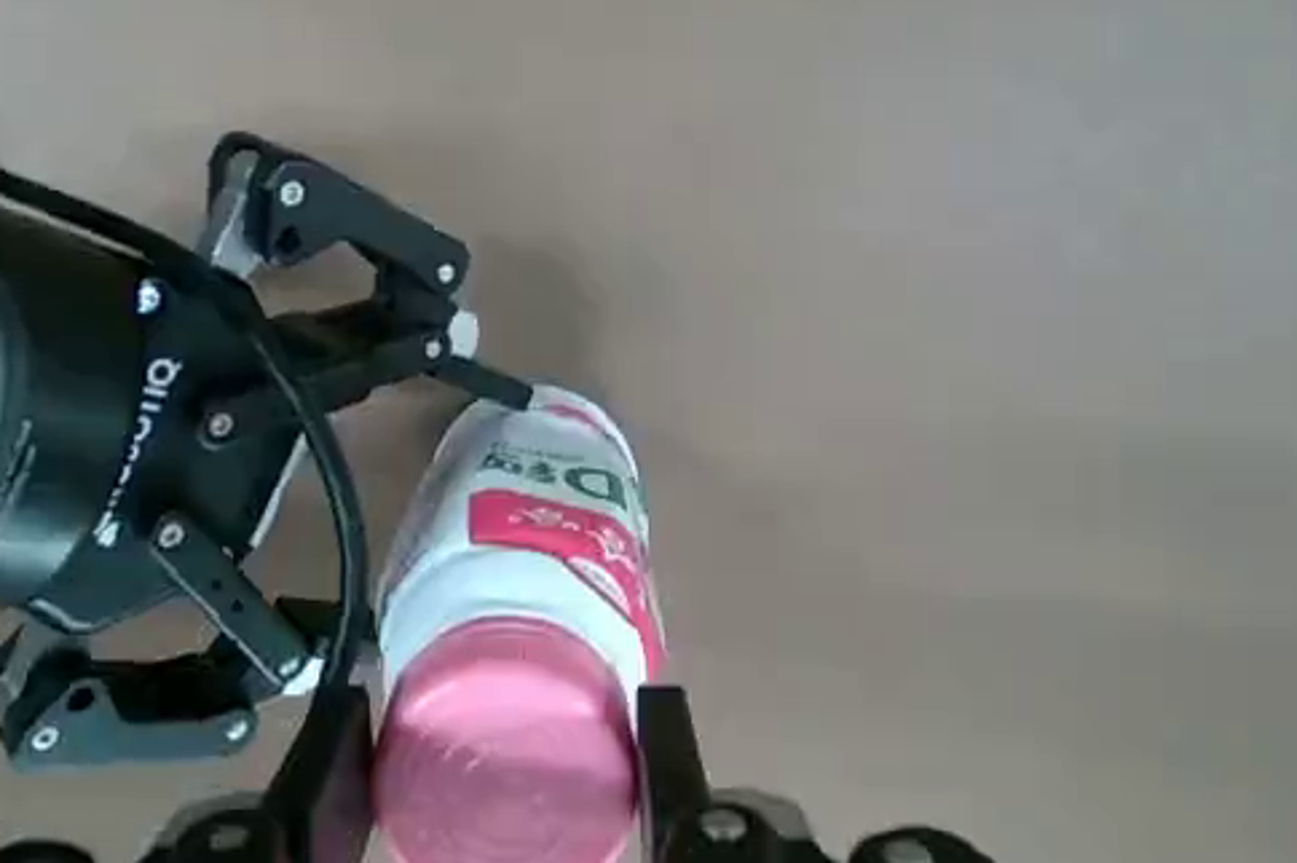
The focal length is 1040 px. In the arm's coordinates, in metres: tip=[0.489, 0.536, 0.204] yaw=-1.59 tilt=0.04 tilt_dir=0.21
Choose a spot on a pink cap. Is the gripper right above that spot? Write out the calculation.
Pink cap: at (502, 762)
Where the gripper would land: (509, 727)
Gap right in the image ≈ 0.000 m
Gap up in the image ≈ -0.002 m
Image right, in the arm's axes = (cos(yaw), sin(yaw)) = (cos(-1.59), sin(-1.59)) = (-0.019, -1.000)
Image up, in the arm's axes = (-sin(yaw), cos(yaw)) = (1.000, -0.019)
Move = gap right × image right + gap up × image up = 0.000 × (-0.019, -1.000) + (-0.002) × (1.000, -0.019) = (-0.002, 0.000) m
Goal = tip + move = (0.489, 0.536) + (-0.002, 0.000) = (0.487, 0.536) m
Length of the move = √((-0.002)² + 0.000²) = 0.002 m
Lined up (within 0.02 m)? 0.002 < 0.02, so yes
